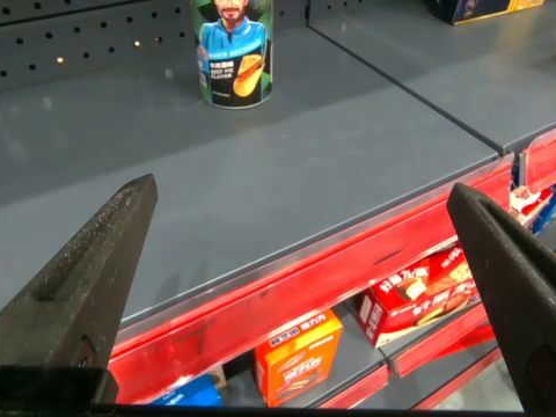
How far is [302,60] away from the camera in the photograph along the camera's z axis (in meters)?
0.405

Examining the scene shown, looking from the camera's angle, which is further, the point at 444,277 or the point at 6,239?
the point at 444,277

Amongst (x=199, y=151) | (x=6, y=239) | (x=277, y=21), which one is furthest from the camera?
(x=277, y=21)

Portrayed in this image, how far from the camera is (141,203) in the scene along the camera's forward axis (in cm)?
11.3

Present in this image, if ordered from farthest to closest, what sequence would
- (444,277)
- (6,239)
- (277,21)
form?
1. (444,277)
2. (277,21)
3. (6,239)

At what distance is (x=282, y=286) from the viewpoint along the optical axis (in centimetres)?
23.5

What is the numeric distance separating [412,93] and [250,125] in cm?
16.6

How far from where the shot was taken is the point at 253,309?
0.229 m

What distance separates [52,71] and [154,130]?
0.145 metres

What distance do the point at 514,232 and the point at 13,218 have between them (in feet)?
0.925

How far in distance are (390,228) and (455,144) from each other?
0.103m

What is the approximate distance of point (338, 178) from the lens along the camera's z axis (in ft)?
0.913

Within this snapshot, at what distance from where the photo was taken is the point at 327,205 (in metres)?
0.260

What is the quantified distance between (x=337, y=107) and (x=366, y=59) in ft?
0.341

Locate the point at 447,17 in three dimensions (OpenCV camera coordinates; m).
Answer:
(0.216, -0.243, 0.487)

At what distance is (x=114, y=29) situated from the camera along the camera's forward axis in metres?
0.372

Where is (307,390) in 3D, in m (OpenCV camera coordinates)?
(0.040, 0.252, 0.518)

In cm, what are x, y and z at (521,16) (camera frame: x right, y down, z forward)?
(32.3, -25.4, 50.8)

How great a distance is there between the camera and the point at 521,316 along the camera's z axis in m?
0.090

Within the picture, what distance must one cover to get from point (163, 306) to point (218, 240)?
0.054 m

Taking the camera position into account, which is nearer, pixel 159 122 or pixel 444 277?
pixel 159 122

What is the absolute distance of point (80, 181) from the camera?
27.3 cm

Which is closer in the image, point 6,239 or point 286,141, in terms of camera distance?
point 6,239
